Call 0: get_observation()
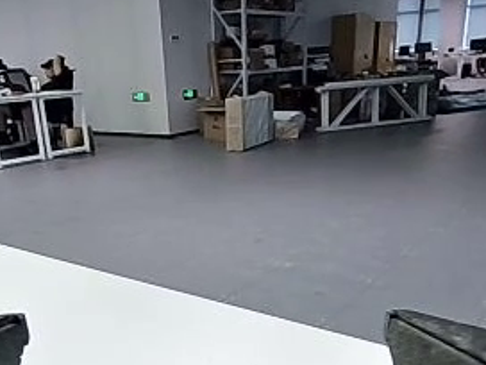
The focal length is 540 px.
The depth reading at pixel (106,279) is 66.3 cm.
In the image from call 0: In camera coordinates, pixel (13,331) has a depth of 9.0 cm.
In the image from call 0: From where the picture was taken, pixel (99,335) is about 52.1 cm away.
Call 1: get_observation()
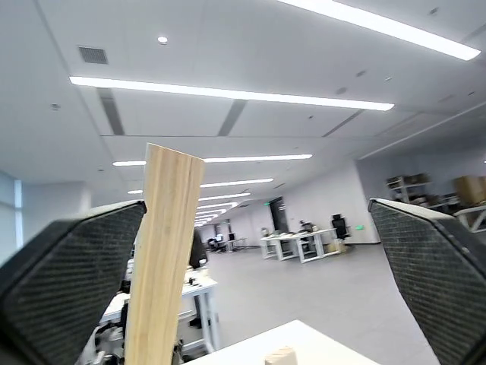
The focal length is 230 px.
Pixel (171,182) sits 16.3 cm from the camera.
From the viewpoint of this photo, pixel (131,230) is 8.9 cm away.
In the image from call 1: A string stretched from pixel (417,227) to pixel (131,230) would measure 9.8 cm.
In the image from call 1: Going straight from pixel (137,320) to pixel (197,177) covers 11.9 cm.
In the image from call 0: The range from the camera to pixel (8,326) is 8.9 cm.
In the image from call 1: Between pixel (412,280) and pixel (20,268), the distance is 10.2 cm.
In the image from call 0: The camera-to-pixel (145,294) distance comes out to 62.0 cm.
